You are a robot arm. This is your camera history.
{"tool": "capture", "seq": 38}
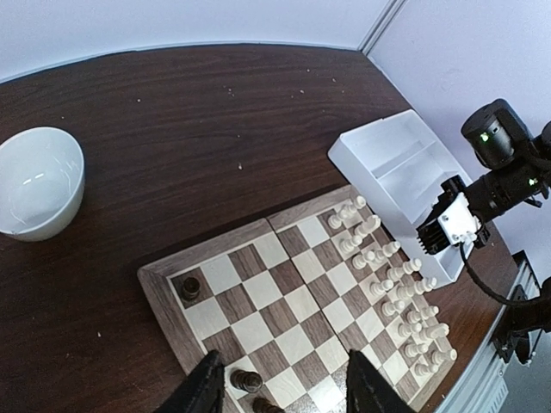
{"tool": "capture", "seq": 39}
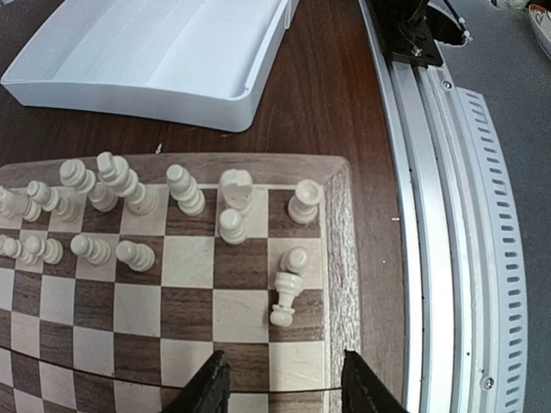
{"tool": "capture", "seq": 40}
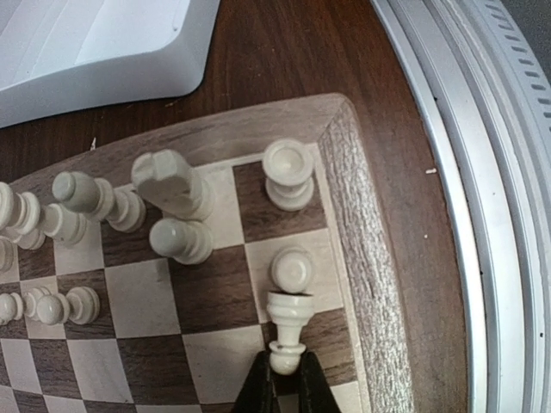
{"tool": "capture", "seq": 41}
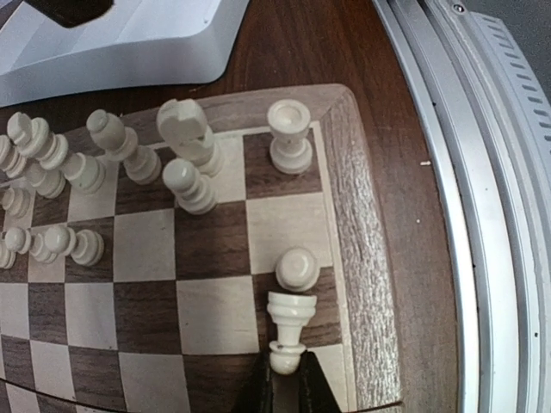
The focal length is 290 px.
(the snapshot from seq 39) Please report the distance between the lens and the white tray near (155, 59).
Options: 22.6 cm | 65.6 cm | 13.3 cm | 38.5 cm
22.6 cm
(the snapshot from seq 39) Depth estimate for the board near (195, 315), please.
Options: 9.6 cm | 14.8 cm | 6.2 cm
14.8 cm
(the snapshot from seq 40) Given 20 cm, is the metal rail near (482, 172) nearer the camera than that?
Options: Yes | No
Yes
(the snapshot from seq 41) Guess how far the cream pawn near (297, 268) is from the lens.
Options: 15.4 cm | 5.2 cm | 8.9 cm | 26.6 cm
8.9 cm
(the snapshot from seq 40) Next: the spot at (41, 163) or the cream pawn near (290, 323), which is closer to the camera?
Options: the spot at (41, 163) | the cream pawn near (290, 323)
the cream pawn near (290, 323)
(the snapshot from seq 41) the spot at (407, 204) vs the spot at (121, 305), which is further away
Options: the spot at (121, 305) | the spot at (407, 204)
the spot at (407, 204)
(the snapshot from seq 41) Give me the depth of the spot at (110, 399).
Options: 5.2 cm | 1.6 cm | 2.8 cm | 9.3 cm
9.3 cm
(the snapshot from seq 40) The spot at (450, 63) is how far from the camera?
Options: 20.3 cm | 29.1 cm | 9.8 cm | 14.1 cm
14.1 cm
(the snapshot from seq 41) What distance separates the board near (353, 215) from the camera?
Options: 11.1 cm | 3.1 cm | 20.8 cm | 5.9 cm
11.1 cm
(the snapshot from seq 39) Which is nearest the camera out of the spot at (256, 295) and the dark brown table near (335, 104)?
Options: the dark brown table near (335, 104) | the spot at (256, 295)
the spot at (256, 295)
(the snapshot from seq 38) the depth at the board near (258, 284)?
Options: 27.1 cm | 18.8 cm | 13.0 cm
27.1 cm
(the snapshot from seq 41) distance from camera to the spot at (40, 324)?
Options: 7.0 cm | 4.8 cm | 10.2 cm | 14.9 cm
10.2 cm
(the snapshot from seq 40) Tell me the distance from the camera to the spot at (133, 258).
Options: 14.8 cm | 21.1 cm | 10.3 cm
10.3 cm
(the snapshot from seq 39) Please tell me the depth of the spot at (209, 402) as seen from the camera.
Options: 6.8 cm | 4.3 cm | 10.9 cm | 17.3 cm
6.8 cm
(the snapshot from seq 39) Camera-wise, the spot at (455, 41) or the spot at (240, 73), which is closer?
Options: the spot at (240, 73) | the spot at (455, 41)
the spot at (240, 73)
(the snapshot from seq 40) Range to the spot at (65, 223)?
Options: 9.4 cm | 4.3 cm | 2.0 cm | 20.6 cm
9.4 cm
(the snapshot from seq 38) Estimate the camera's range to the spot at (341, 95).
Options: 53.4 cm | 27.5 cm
53.4 cm
